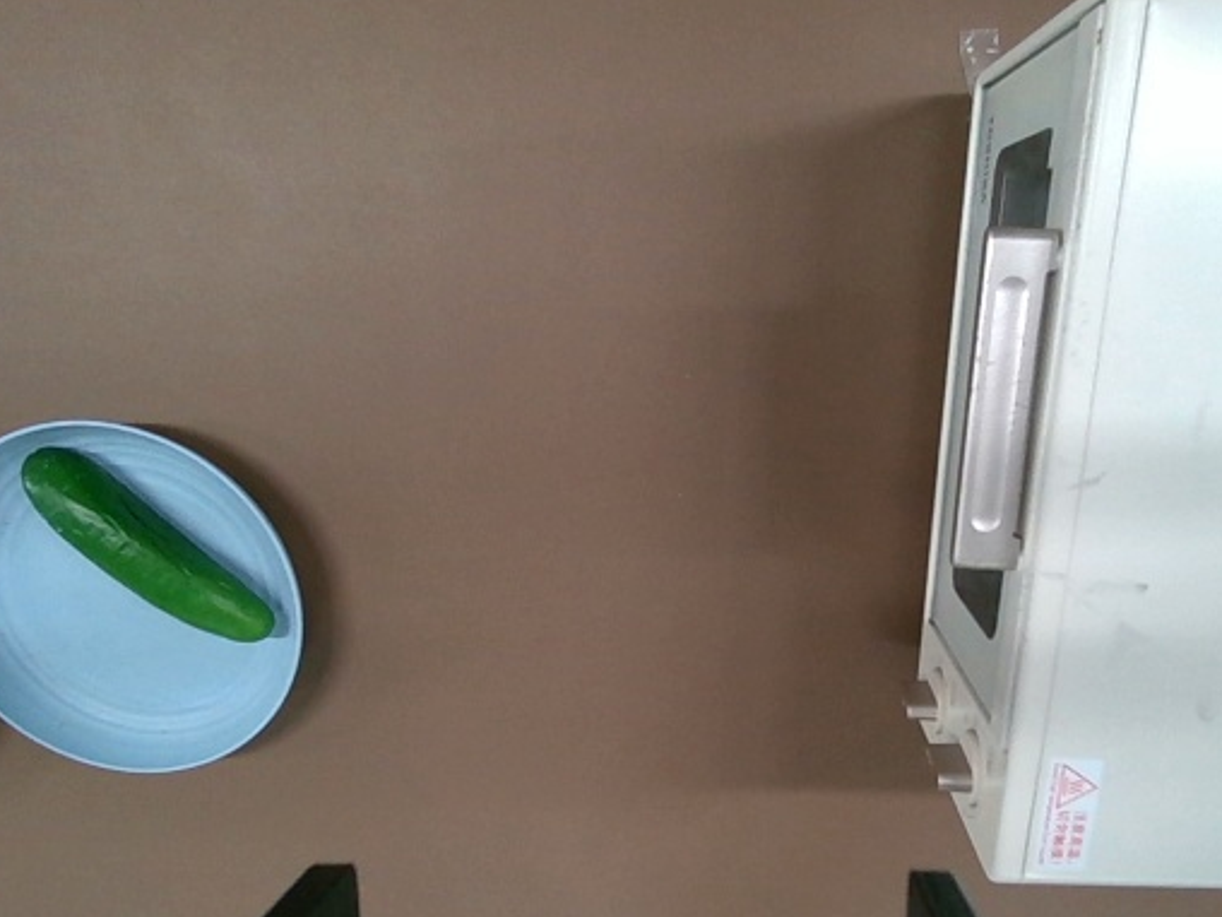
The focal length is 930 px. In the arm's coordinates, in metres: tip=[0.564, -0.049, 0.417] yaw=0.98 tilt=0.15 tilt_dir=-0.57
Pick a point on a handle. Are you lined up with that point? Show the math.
Handle: pixel (1021, 256)
Where the gripper would land: (691, 452)
Error right in the image ≈ 0.130 m
Error up in the image ≈ 0.103 m
Image right, in the arm's axes = (cos(yaw), sin(yaw)) = (cos(0.98), sin(0.98)) = (0.557, 0.830)
Image up, in the arm's axes = (-sin(yaw), cos(yaw)) = (-0.830, 0.557)
Move = error right × image right + error up × image up = 0.130 × (0.557, 0.830) + 0.103 × (-0.830, 0.557) = (-0.013, 0.165) m
Goal = tip + move = (0.564, -0.049) + (-0.013, 0.165) = (0.551, 0.116) m
Distance to move = √((-0.013)² + 0.165²) = 0.166 m
Lined up (within 0.02 m)? 0.166 ≥ 0.02, so no
